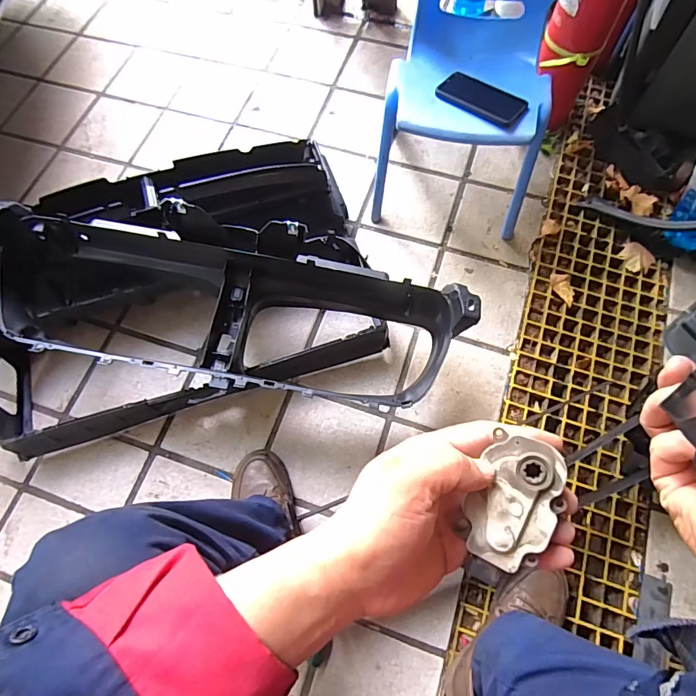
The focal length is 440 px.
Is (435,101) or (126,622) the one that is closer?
(126,622)

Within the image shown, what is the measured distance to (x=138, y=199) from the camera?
0.926 meters

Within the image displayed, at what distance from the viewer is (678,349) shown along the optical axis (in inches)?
18.27

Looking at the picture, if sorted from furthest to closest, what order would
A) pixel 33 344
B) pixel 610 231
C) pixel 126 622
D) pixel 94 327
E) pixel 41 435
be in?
1. pixel 610 231
2. pixel 94 327
3. pixel 41 435
4. pixel 33 344
5. pixel 126 622

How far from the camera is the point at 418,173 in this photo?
3.777ft

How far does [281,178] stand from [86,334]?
0.538 meters

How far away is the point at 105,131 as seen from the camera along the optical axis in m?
1.243

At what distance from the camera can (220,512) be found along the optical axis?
1.754 feet

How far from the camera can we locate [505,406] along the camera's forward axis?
0.911 metres

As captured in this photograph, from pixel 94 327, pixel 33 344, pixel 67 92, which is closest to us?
pixel 33 344

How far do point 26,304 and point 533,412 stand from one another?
0.986 m

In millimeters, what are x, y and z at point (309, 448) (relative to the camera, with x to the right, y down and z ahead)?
(-76, 202, 888)

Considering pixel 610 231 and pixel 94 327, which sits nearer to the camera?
pixel 94 327

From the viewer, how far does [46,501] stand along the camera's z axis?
874 millimetres

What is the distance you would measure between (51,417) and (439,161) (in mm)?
1091

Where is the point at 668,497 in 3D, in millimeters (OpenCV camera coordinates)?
(205, 95, 284)

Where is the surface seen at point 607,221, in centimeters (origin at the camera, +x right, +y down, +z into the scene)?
(63.1, -30.9, 108.2)

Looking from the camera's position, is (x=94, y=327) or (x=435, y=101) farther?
(x=94, y=327)

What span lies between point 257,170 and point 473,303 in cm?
51.6

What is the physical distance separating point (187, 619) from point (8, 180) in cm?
153.4

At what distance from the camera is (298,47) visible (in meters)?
1.342

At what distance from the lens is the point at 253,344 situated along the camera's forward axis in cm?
97.1

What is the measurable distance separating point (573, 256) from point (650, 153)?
346mm
